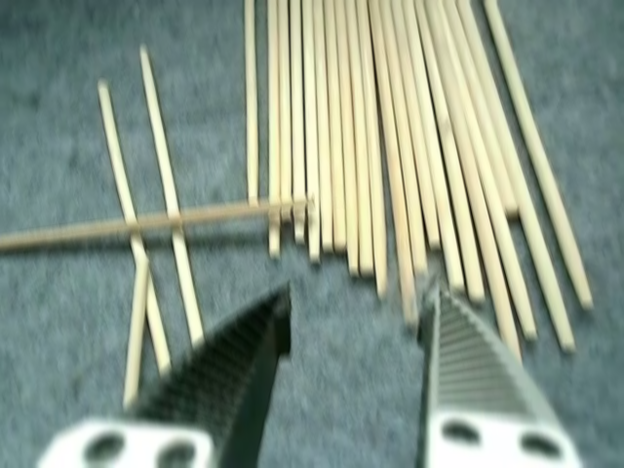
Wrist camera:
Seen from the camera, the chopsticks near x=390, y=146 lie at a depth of 0.20 m.
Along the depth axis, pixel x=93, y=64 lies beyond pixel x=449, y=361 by 0.16 m.
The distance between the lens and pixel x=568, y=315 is 0.17 m.
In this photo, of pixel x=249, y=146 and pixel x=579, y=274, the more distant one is pixel x=249, y=146.
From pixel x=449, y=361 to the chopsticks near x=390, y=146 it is 0.12 m.
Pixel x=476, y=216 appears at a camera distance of 0.18 m.
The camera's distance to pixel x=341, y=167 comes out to 0.20 m.
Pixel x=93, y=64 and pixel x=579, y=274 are 0.27 m apart.
